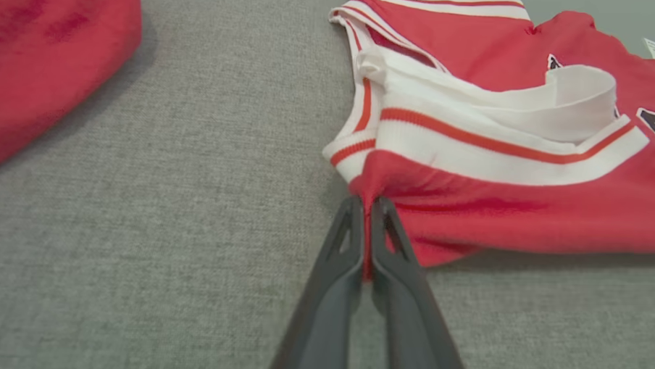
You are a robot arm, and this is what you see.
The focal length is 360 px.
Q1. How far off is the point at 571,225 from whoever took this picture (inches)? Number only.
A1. 4.9

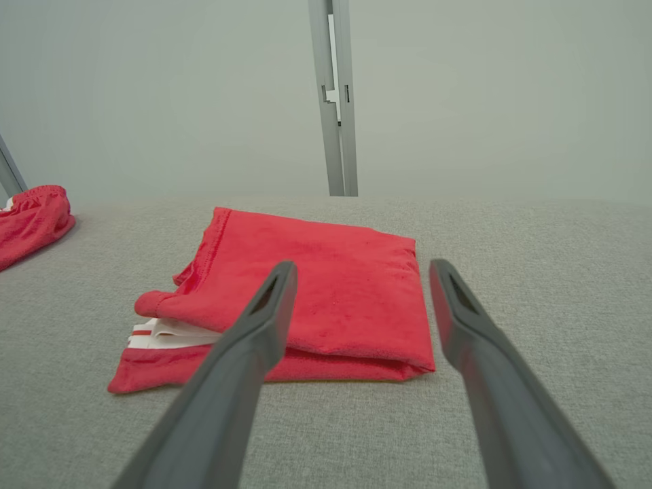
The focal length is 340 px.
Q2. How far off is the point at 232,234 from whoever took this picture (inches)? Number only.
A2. 13.0

